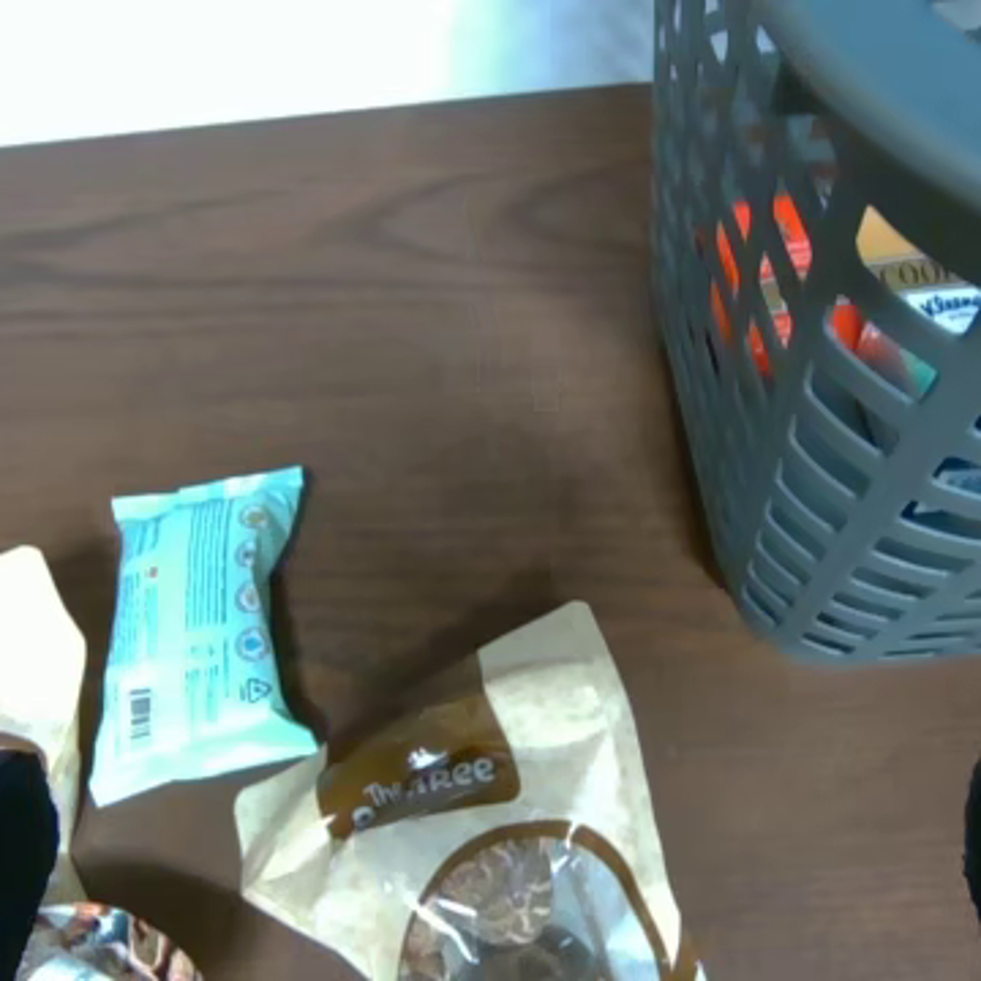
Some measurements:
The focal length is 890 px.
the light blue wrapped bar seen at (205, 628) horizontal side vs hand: left
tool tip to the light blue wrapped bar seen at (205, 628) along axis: 211 mm
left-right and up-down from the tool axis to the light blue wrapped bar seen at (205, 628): 101 mm to the left and 124 mm down
